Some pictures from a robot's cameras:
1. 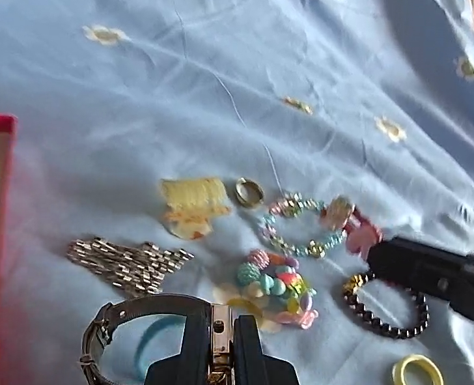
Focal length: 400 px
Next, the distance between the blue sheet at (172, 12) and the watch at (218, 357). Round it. 16 in.
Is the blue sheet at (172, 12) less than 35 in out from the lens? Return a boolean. True
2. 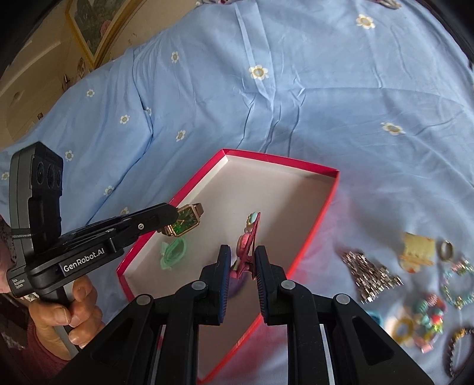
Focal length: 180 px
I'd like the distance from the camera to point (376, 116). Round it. 10 in.
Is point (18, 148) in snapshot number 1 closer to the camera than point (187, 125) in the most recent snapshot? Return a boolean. True
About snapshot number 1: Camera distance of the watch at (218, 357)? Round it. 4 in.
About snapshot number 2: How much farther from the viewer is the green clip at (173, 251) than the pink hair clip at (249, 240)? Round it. 4 in.
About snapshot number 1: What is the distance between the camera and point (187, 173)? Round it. 11 in.
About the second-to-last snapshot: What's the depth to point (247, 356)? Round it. 4 in.
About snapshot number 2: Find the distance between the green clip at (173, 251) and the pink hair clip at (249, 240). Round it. 6 in.
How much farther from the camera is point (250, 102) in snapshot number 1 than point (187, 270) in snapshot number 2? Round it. 6 in.
